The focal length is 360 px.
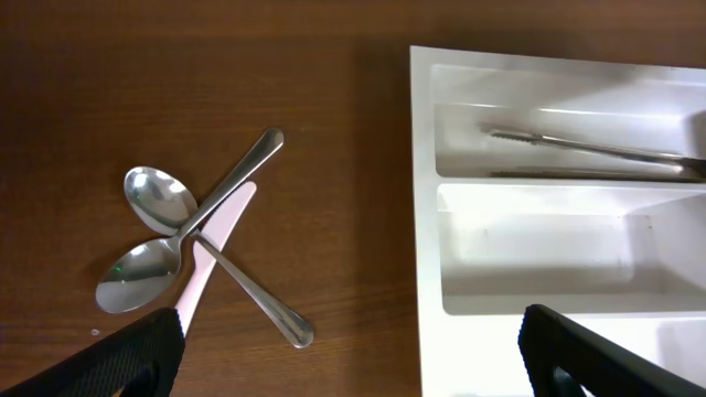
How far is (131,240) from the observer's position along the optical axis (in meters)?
0.28

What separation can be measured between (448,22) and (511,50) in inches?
2.78

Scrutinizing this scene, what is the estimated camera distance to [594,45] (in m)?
0.38

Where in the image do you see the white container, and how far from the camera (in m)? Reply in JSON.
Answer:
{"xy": [427, 222], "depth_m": 0.263}

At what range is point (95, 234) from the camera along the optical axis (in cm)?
28.3

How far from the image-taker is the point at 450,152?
332 millimetres

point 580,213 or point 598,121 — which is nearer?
point 580,213

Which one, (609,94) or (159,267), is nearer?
(159,267)

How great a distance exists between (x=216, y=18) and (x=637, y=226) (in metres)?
0.45

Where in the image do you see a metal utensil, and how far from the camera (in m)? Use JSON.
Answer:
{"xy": [596, 146], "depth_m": 0.348}

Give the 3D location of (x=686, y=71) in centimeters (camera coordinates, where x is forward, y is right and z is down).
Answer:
(31.9, 29.8, -11.5)

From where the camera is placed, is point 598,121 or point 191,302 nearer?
point 191,302

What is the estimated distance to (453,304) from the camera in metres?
0.28

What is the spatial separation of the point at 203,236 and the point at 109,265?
7.5 centimetres

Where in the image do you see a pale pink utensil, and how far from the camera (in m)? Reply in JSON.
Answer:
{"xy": [222, 225], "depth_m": 0.292}

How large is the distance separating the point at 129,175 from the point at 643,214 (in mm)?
452

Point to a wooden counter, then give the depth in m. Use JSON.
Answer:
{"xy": [332, 88], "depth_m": 0.334}

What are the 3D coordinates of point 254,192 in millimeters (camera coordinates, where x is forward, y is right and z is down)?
(303, -84, -6)

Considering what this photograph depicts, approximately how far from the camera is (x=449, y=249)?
0.31 metres

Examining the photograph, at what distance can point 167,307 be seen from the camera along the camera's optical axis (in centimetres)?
27.5

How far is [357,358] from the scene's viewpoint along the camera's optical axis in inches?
11.18
